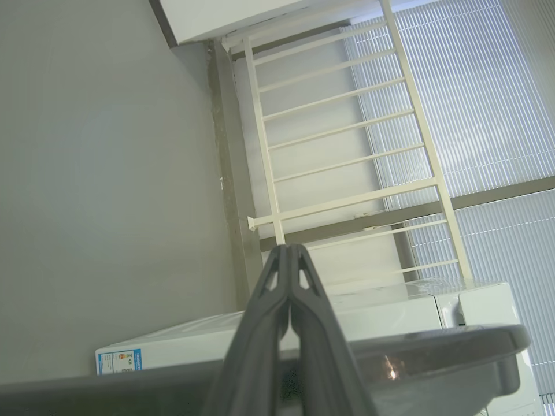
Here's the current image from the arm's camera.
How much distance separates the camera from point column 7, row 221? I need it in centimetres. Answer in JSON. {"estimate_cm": 50.3}
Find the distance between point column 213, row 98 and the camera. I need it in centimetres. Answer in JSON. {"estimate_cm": 139.6}
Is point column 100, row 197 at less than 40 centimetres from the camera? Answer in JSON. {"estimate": false}
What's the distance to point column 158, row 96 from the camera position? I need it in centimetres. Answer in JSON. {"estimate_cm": 100.6}
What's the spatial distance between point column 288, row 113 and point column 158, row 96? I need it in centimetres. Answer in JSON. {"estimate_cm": 64.1}
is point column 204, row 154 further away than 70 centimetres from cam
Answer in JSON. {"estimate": true}
